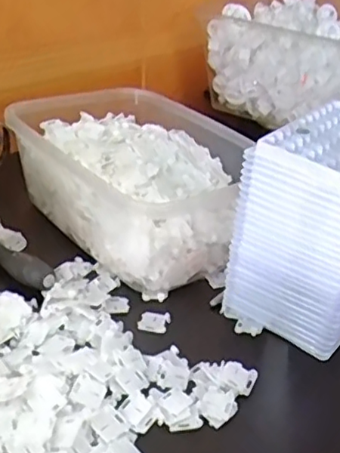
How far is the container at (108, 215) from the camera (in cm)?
54.7
